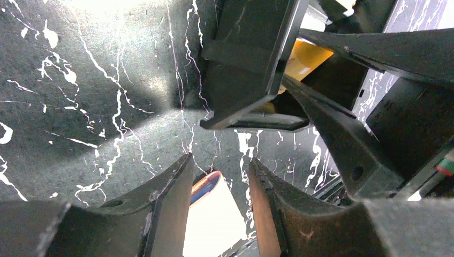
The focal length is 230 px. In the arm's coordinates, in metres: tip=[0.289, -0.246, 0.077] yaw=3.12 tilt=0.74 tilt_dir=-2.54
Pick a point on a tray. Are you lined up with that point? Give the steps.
Tray: at (246, 59)
Where the gripper would land, going straight down: (176, 125)
Offset right in the picture ~ 0.028 m
Offset up in the picture ~ 0.058 m
Picture right, in the arm's axes = (cos(yaw), sin(yaw)) = (cos(3.12), sin(3.12)) = (-1.000, 0.022)
Picture up, in the arm's axes = (-sin(yaw), cos(yaw)) = (-0.022, -1.000)
Move = offset right * picture right + offset up * picture up = 0.028 * (-1.000, 0.022) + 0.058 * (-0.022, -1.000) = (-0.029, -0.057) m
New position = tip + move = (0.289, -0.246) + (-0.029, -0.057) = (0.260, -0.303) m
Length of the move = sqrt((-0.029)**2 + (-0.057)**2) = 0.064 m
Lined up (within 0.02 m)? 0.064 >= 0.02, so no
